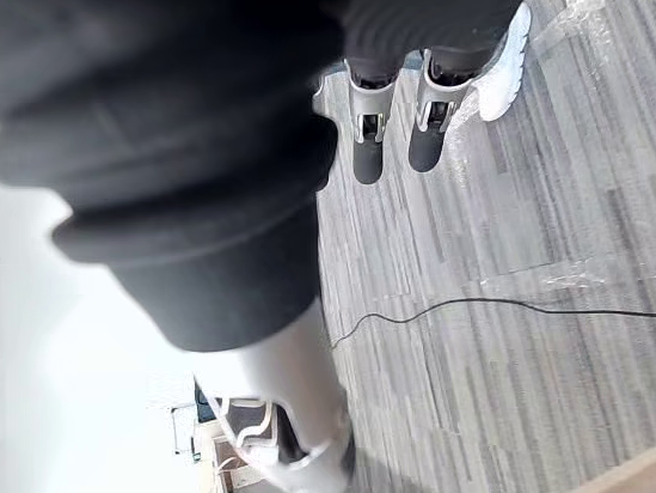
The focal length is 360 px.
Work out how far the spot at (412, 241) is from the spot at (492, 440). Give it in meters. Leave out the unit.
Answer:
0.625
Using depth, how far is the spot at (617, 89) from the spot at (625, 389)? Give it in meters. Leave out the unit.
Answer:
0.548
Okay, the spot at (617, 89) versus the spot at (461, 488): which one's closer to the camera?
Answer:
spot at (617, 89)
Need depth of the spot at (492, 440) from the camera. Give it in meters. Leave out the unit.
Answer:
0.980
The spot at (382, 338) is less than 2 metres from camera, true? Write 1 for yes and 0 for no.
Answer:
1
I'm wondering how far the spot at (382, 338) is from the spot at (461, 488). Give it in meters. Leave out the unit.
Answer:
0.559
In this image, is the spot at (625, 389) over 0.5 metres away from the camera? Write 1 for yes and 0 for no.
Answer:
1
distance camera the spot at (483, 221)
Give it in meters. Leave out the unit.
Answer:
0.958
